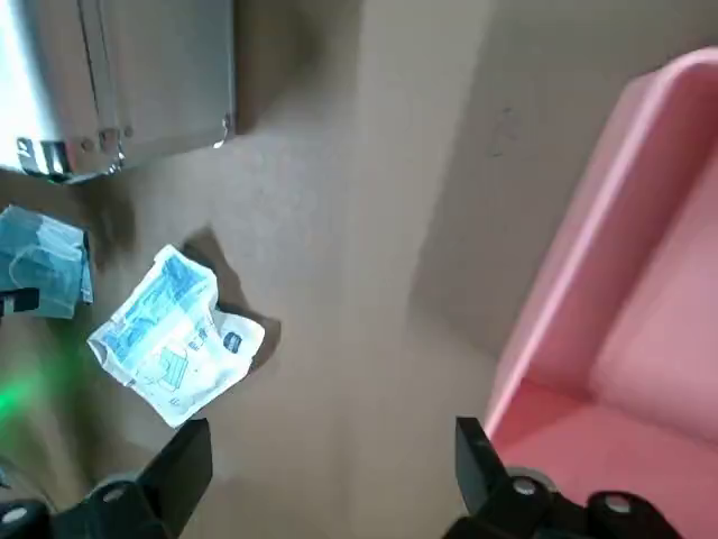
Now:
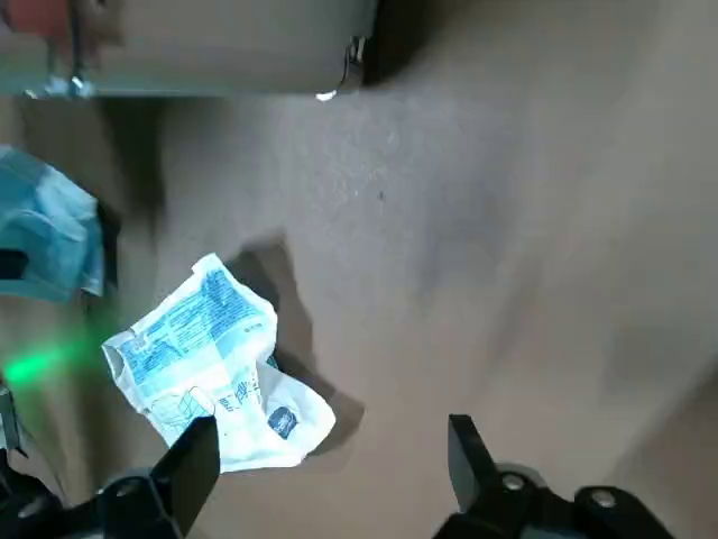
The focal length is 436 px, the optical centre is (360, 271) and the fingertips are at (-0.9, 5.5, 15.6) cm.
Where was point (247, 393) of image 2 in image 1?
[206, 333]
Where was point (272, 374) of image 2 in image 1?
[220, 315]
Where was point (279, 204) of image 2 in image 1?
[203, 207]
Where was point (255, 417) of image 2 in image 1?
[214, 346]
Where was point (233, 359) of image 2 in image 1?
[193, 312]
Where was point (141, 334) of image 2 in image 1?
[121, 319]
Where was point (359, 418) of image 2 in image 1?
[279, 328]
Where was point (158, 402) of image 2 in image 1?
[142, 368]
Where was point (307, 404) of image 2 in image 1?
[246, 327]
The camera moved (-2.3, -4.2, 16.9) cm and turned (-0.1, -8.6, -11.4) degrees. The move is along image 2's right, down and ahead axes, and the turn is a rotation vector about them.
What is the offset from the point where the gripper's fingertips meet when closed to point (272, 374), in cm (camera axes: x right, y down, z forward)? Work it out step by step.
In image 1: (220, 315)
Lens distortion: small
With the camera's turn undone = (220, 315) rotated by (0.1, 8.6, 11.4) degrees = (283, 291)
Disparity in y = 291 − 374 = -83 px
Pixels from centre = 291 − 271 = 20 px
Depth = (focal length × move down − pixels from centre × move ahead) ÷ disparity = (436 × (-4.2) − 20 × 16.9) ÷ (-83) = (-1831.2 − 338) ÷ (-83) = -2169.2 ÷ (-83) = 26.1 cm
Right of the camera = (x − centre x) × depth ÷ focal length = (272 − 360) × 26.1 ÷ 436 = -5.3 cm
Down from the camera = (y − centre y) × depth ÷ focal length = (374 − 271) × 26.1 ÷ 436 = 6.2 cm
From the fingertips = (right, down, depth) − fingertips = (-5.3, 6.2, 26.1) − (-0.9, 5.5, 15.6) = (-4.4, 0.7, 10.5) cm
Is that point where the fingertips would close? no
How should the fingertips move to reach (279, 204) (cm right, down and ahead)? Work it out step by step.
In image 1: (203, 207)
Lens distortion: small, but the parallax is too slight for a reliable depth
Depth by eye ≈ 23.4 cm
Right of the camera = (x − centre x) × depth ÷ focal length = (279 − 360) × 23.4 ÷ 436 = -4.3 cm
Down from the camera = (y − centre y) × depth ÷ focal length = (204 − 271) × 23.4 ÷ 436 = -3.6 cm
From the fingertips = (right, down, depth) − fingertips = (-4.3, -3.6, 23.4) − (-0.9, 5.5, 15.6) = (-3.4, -9.1, 7.8) cm
Is that point where the fingertips would close? no
